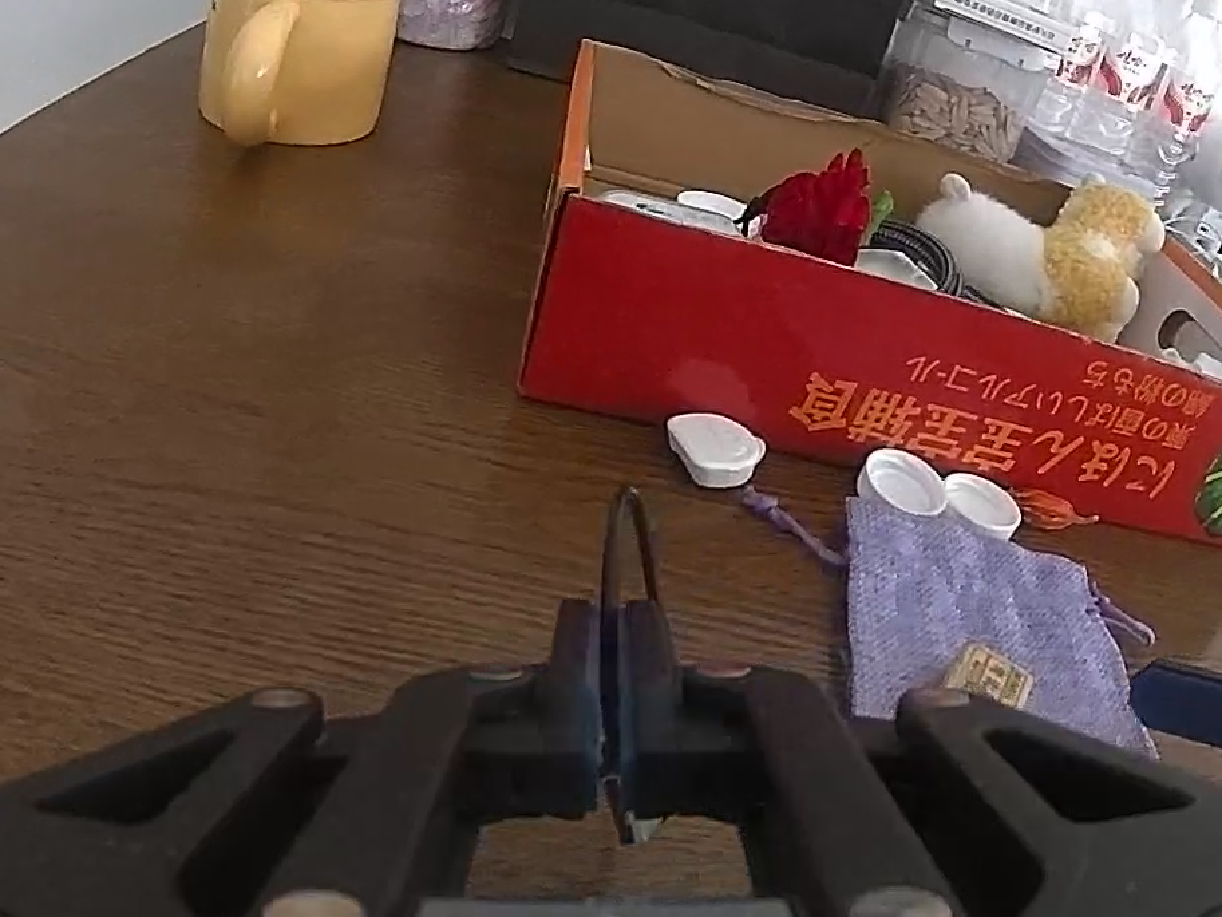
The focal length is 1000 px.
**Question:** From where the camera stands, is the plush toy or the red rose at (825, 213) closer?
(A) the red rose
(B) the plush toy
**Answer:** A

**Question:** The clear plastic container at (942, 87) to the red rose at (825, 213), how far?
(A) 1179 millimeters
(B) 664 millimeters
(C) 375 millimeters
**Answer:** C

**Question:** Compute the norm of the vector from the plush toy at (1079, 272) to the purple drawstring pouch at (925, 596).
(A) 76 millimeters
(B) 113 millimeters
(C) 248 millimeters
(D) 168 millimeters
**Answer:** C

